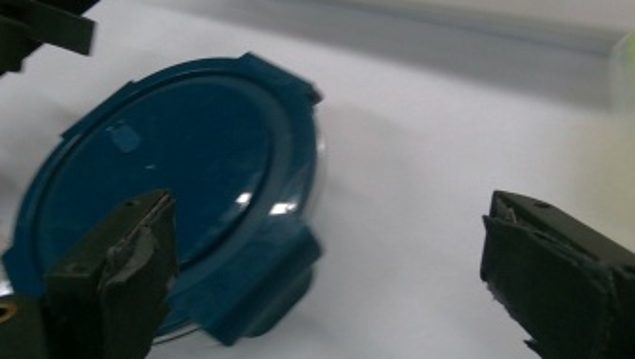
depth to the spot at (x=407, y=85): 0.267 metres.
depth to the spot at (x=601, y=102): 0.226 metres.
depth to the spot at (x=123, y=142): 0.194 metres.
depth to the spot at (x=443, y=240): 0.203 metres.
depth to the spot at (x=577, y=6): 0.250 metres.
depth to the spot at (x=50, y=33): 0.258 metres.
